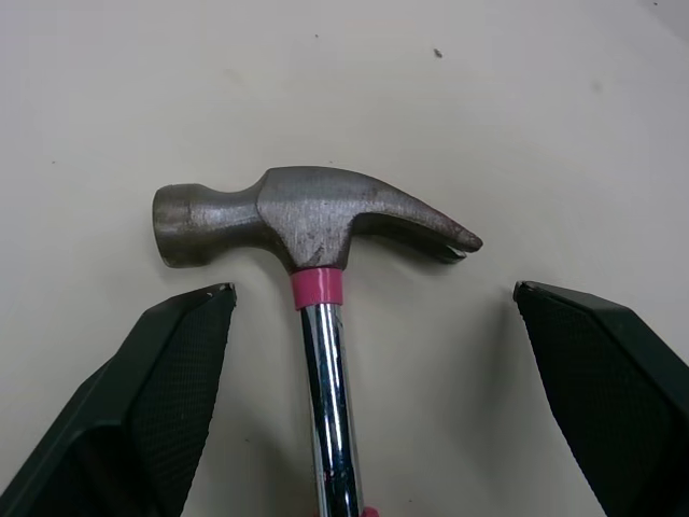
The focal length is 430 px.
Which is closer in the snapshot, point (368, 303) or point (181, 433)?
point (181, 433)

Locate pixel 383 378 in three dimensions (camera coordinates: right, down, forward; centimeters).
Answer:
(0.9, 2.9, 10.1)

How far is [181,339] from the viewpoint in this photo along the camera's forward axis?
2.82 inches

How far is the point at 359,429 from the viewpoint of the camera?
0.097 meters

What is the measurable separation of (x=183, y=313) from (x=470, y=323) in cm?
6.7

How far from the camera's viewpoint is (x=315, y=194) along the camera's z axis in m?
0.095

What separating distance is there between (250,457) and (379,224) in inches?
2.34

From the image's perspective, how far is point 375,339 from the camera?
0.104 meters

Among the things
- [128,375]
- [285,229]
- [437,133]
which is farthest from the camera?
[437,133]

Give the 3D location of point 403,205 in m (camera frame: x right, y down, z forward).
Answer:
(0.013, -0.012, 0.094)

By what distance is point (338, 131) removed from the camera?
119 mm

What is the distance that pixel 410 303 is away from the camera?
10.6 cm

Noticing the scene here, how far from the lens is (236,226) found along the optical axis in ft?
0.307

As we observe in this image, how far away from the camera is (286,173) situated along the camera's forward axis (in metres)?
0.097

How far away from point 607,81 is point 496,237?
0.206 ft

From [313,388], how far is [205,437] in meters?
0.023

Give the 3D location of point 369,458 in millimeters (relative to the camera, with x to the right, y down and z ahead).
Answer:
(6, 46, 95)

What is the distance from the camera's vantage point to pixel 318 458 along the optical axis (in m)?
0.082

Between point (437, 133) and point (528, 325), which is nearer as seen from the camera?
point (528, 325)

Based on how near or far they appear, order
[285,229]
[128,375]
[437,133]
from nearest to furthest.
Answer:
[128,375] < [285,229] < [437,133]

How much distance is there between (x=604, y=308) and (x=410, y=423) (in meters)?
0.049

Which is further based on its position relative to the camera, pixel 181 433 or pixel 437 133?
pixel 437 133
